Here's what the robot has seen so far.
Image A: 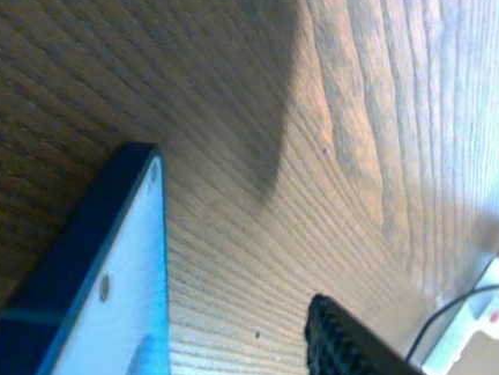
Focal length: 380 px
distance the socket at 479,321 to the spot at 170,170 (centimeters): 63.6
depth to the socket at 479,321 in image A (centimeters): 57.8
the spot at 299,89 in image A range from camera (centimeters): 10.9
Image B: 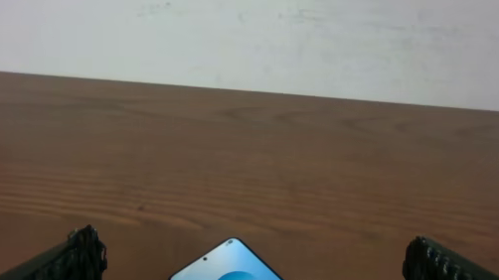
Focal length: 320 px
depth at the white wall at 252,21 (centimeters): 55.3
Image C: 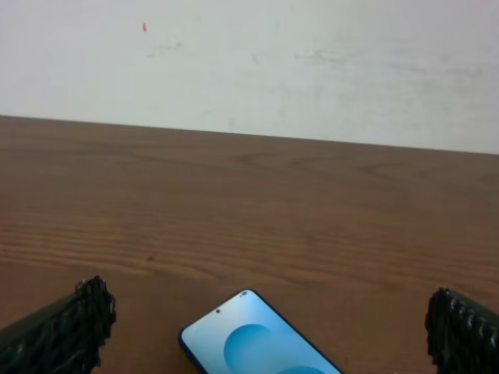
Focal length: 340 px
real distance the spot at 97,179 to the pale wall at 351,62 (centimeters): 42.7
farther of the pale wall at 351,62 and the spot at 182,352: pale wall at 351,62
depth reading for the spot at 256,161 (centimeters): 53.0
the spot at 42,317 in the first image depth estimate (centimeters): 4.5
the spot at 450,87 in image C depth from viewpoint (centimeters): 55.5
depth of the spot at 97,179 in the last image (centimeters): 46.3
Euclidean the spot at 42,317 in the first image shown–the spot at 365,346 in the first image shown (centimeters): 5.5
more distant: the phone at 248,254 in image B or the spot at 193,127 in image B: spot at 193,127 in image B
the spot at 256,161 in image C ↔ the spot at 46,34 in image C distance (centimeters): 39.0
